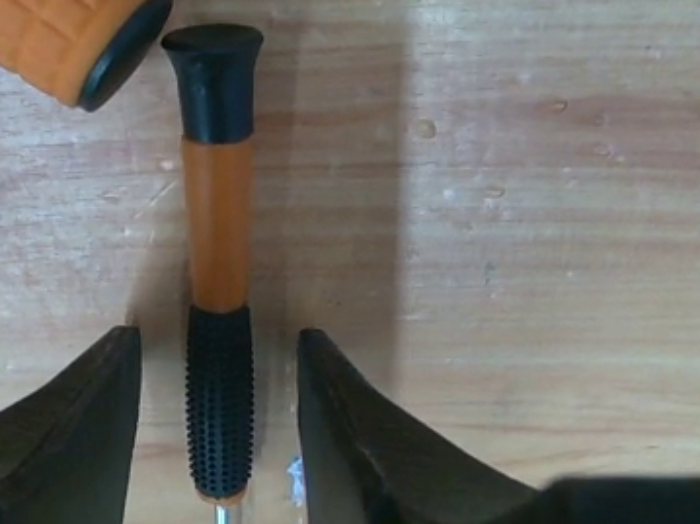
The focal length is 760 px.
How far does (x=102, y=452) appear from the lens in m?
0.106

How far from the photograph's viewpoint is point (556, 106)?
0.135 m

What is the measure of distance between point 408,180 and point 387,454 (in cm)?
6.3

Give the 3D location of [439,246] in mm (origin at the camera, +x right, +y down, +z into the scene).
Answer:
(16, -3, 144)

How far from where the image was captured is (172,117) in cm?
12.9

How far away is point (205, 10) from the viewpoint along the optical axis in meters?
0.122

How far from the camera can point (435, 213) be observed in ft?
0.463

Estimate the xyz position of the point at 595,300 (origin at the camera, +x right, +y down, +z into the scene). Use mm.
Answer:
(46, 7, 152)

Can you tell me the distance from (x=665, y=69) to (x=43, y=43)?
0.100 m

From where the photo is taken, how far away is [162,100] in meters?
0.128

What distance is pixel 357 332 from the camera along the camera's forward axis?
5.93 inches

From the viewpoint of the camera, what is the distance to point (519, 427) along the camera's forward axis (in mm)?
163

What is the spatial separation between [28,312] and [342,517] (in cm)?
8.8

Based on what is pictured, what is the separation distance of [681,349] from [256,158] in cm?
9.2

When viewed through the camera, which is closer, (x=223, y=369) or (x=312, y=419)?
(x=312, y=419)

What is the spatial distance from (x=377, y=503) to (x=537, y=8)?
0.090 m

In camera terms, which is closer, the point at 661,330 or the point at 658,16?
the point at 658,16

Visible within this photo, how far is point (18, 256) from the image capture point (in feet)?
0.453

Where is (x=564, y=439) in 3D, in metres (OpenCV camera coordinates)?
(0.044, 0.037, 0.165)

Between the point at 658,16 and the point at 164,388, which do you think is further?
the point at 164,388

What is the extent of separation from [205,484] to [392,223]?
64mm
